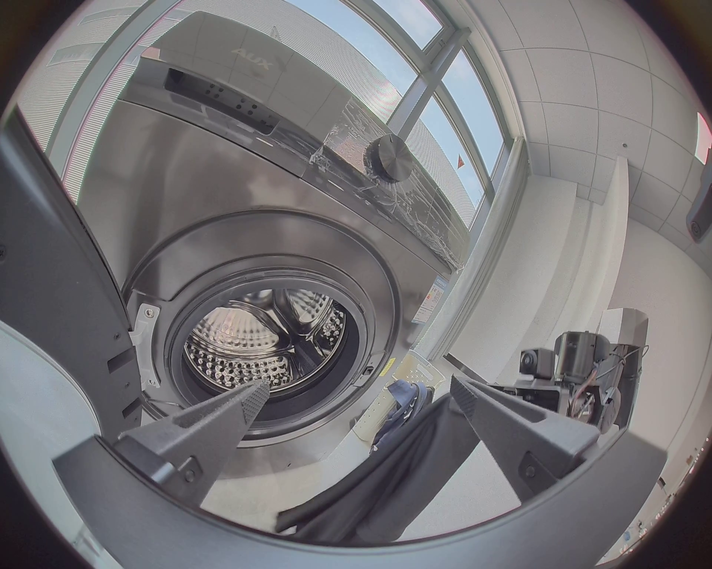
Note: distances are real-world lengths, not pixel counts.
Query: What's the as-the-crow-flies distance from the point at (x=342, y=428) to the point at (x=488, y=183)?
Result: 94.5 in
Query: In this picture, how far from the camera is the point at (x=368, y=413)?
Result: 26.3 in
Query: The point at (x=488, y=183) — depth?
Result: 65.3 in
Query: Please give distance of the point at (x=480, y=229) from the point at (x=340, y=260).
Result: 83.7 in
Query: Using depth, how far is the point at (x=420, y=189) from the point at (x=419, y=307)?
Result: 8.8 in
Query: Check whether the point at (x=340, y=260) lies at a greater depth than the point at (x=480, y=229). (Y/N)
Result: N
